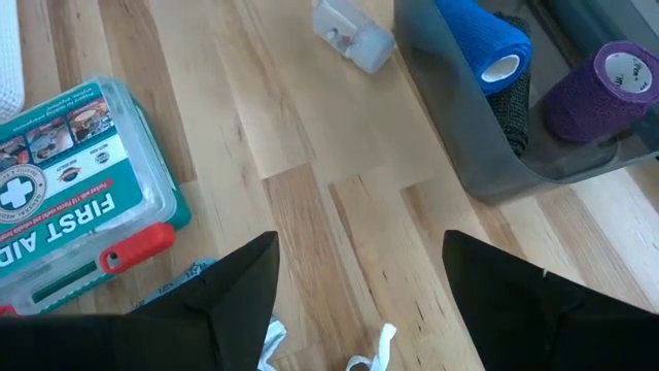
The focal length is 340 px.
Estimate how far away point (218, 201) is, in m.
0.245
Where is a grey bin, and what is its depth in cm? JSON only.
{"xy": [499, 176], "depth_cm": 18.9}
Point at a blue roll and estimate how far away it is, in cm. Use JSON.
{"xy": [495, 45], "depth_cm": 18.7}
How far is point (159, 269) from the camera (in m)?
0.231
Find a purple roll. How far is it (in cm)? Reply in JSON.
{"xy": [604, 96], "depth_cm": 20.2}
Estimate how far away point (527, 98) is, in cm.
22.5
